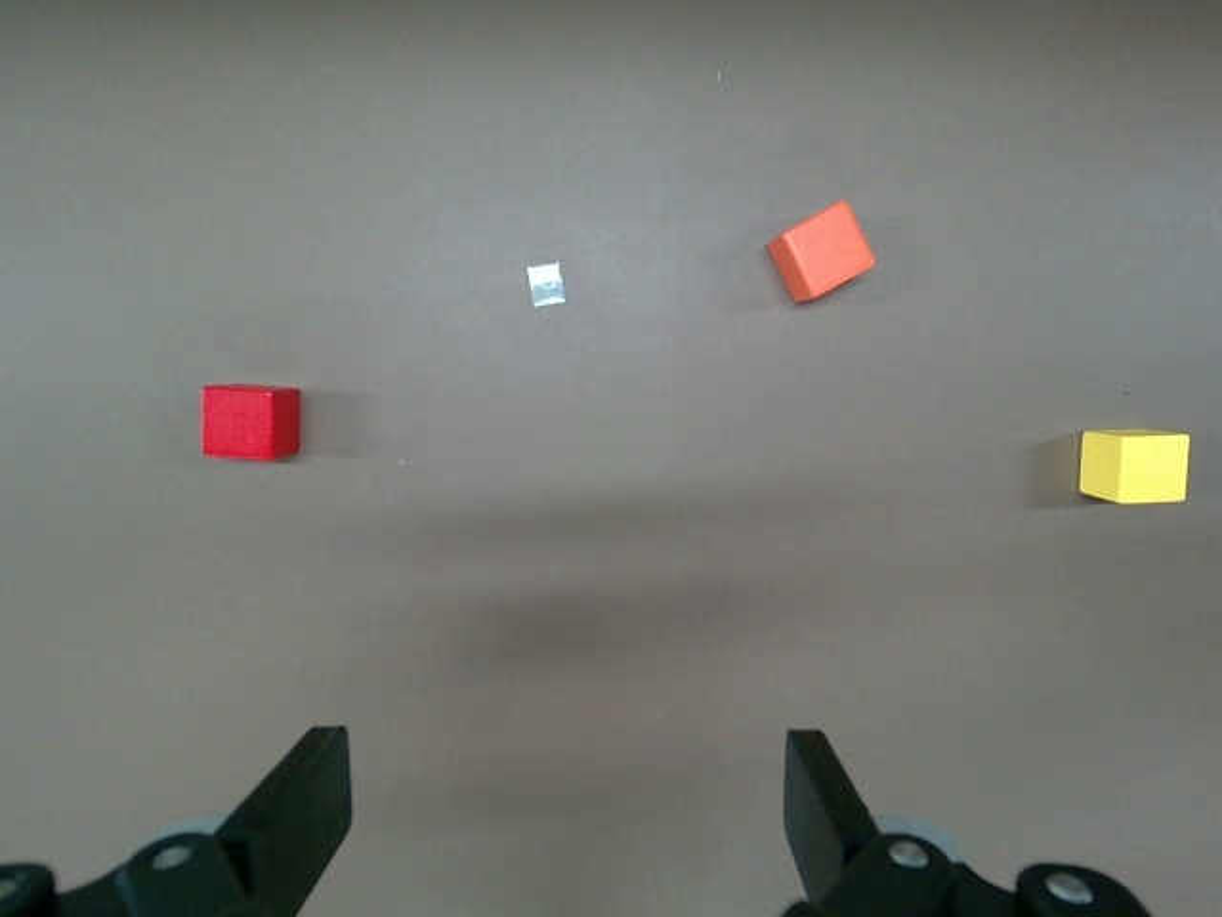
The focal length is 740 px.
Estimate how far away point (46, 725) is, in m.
0.58
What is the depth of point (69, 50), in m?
0.51
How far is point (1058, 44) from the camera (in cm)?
52.3
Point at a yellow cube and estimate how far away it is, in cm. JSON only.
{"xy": [1131, 467], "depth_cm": 52.5}
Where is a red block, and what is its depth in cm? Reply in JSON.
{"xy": [821, 253], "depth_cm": 49.9}
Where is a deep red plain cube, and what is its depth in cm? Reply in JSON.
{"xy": [252, 421], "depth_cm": 50.7}
